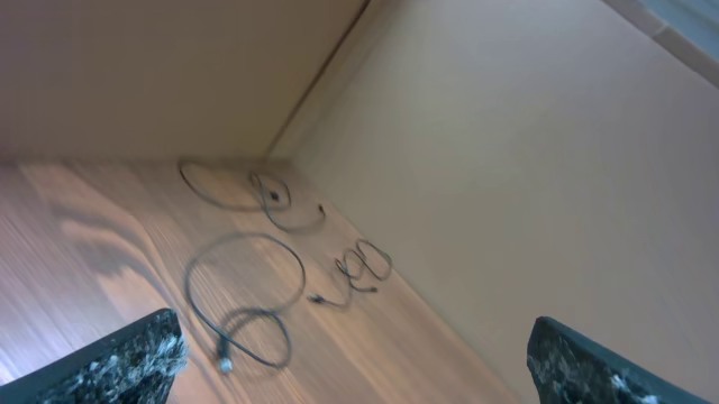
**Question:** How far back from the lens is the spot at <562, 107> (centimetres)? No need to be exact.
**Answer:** Somewhere near 80 cm.

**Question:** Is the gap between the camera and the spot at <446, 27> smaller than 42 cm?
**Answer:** No

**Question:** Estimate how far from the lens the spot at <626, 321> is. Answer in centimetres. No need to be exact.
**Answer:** The spot at <626, 321> sits about 80 cm away.

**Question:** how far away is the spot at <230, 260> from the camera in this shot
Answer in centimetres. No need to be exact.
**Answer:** That's 63 cm.

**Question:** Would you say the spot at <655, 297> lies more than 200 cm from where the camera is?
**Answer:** No

